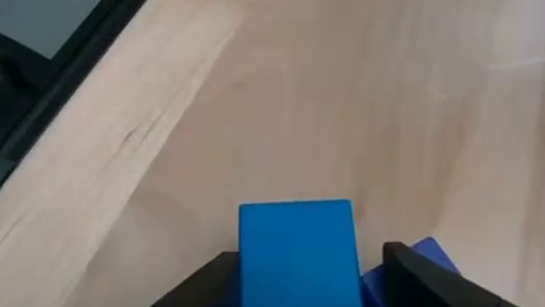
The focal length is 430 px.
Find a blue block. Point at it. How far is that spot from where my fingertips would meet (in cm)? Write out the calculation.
Where the fingertips would meet: pixel (314, 268), depth ≈ 10.9 cm
Blue block: pixel (299, 263), depth ≈ 9.4 cm
Ahead = object depth − fingertip depth = 9.4 − 10.9 = -1.5 cm
Right of the fingertips ≈ -0.5 cm
Down from the fingertips ≈ -0.3 cm
Straight-line distance = √(ahead² + right² + down²) = √((-1.5)² + (-0.5)² + (-0.3)²) = 1.6 cm
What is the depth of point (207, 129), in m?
0.133
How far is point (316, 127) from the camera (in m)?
0.131
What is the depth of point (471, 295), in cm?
7.8
